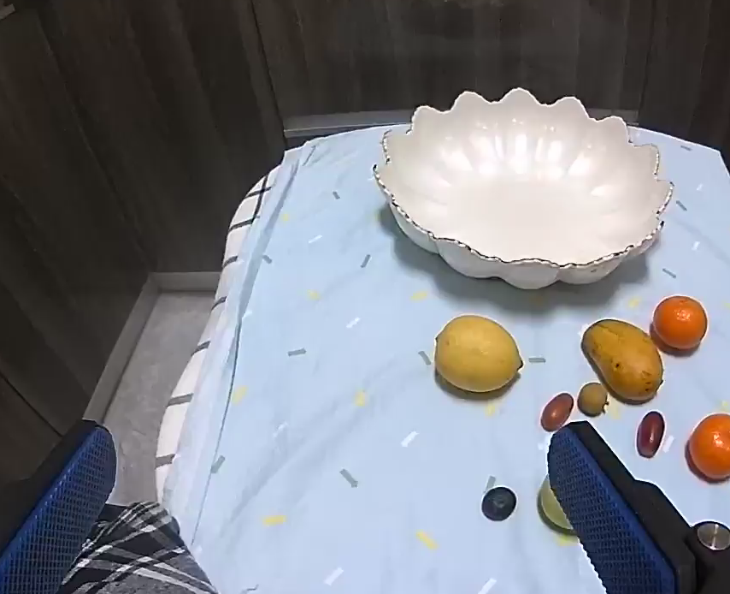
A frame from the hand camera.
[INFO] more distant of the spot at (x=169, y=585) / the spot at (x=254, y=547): the spot at (x=254, y=547)
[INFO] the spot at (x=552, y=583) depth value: 10.8 in
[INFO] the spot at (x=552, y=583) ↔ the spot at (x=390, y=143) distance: 16.4 in
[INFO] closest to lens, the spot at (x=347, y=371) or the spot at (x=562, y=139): the spot at (x=347, y=371)
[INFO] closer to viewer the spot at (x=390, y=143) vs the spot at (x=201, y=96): the spot at (x=390, y=143)
